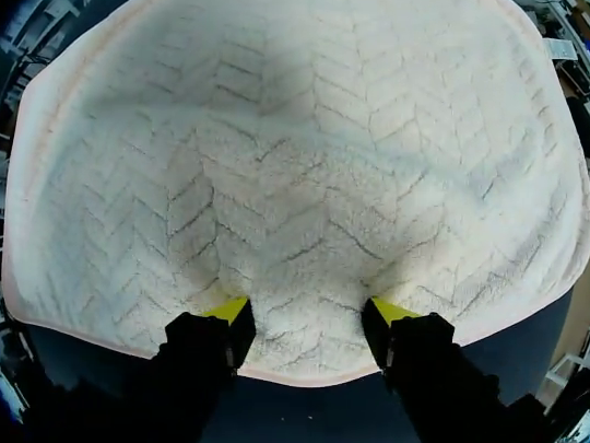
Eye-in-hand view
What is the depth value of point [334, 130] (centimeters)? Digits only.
10.1
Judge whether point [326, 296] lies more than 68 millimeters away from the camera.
yes
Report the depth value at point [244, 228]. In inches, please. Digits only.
4.0
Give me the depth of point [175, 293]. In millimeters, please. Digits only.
104
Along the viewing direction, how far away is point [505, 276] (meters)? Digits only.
0.096
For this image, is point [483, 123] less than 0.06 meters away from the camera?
no
